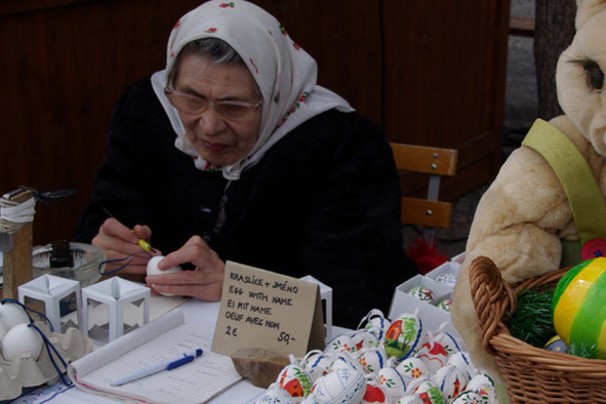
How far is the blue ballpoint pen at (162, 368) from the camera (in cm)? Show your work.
Opposite edges: (112, 386), (203, 352)
Actual size across the line of sight ~ 19.0 cm
Apparent size = sqrt((203 - 112)**2 + (386 - 352)**2) = 97 px
Focal length ~ 840 px
Depth = focal length * actual size / apparent size = 840 * 19.0 / 97 = 164.5 cm
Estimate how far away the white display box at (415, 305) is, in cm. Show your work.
Opposite edges: (387, 315), (450, 315)
Actual size across the line of sight ~ 14.1 cm
Apparent size = 450 - 387 = 63 px
Depth = focal length * actual size / apparent size = 840 * 14.1 / 63 = 188.0 cm
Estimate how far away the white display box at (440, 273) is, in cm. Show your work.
Opposite edges: (426, 273), (454, 286)
Actual size across the line of sight ~ 7.9 cm
Apparent size = sqrt((454 - 426)**2 + (286 - 273)**2) = 31 px
Depth = focal length * actual size / apparent size = 840 * 7.9 / 31 = 214.1 cm
